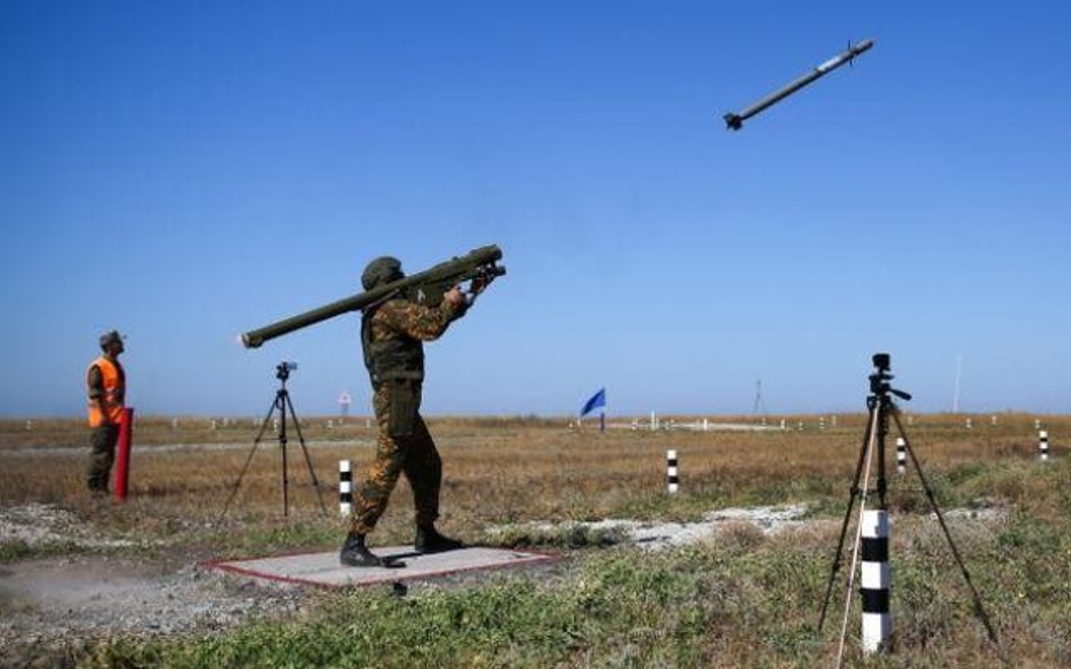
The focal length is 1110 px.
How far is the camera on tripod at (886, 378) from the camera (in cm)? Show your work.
Edge pixels: (879, 352), (905, 400)
True size ≈ 32.5 cm
Size in pixels = √((905 − 879)² + (400 − 352)²) = 55 px
Distance = focal length × true size ÷ size in pixels = 1110 × 32.5 ÷ 55 = 655.9 cm
